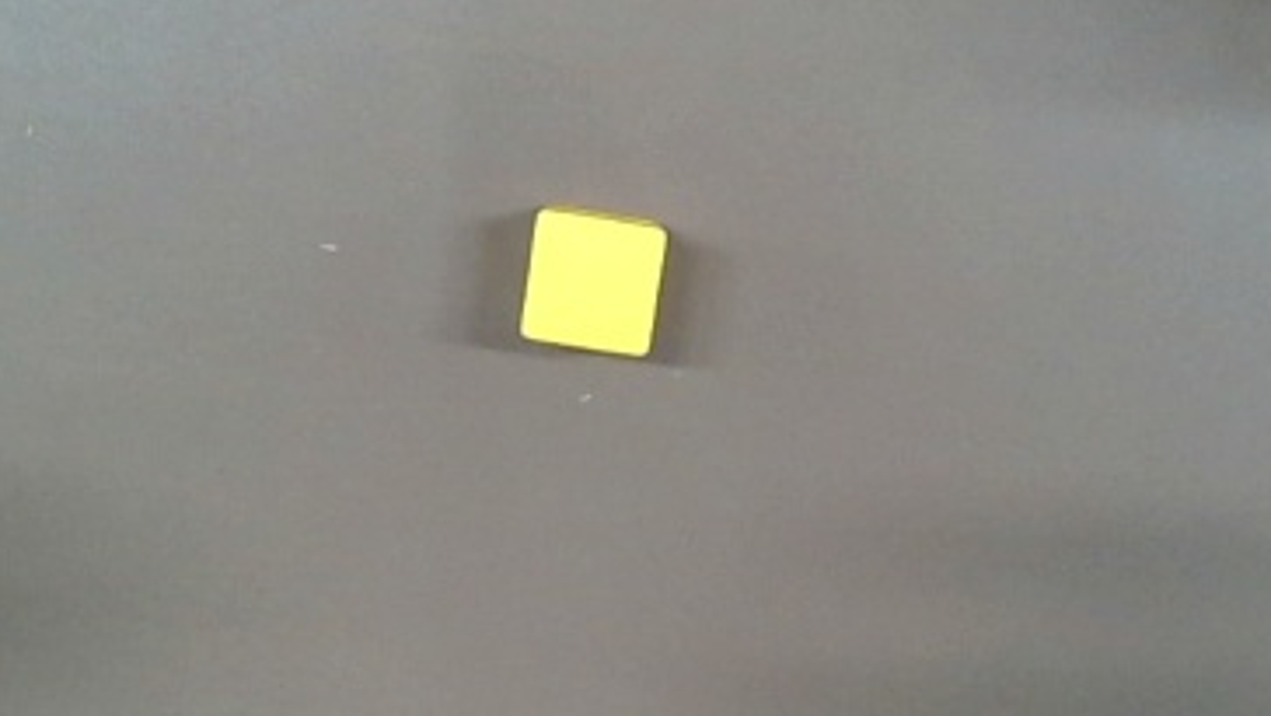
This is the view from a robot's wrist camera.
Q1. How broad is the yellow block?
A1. 50 mm

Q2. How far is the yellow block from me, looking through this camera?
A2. 515 mm

